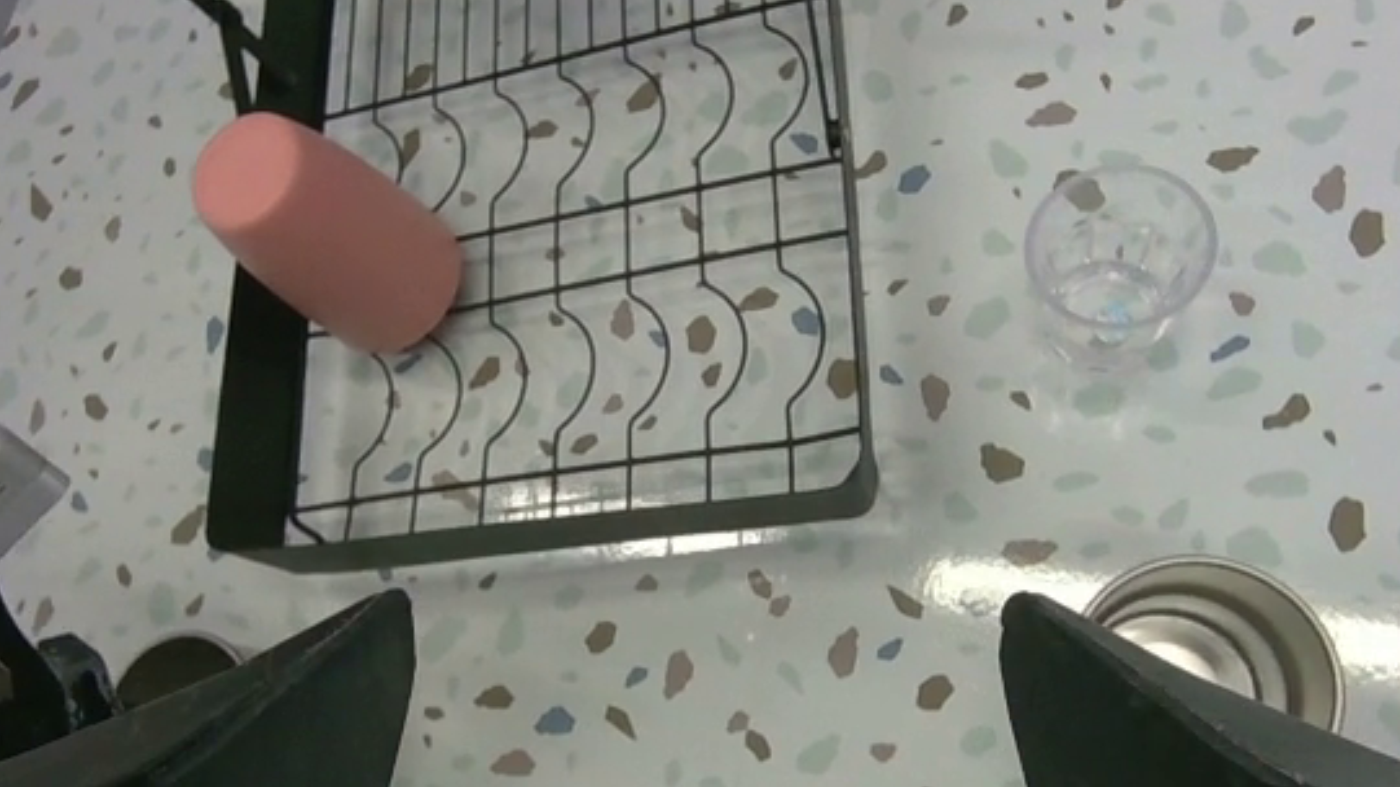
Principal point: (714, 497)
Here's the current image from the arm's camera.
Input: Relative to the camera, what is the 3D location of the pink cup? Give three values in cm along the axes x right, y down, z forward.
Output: -15.5, -10.6, 42.0
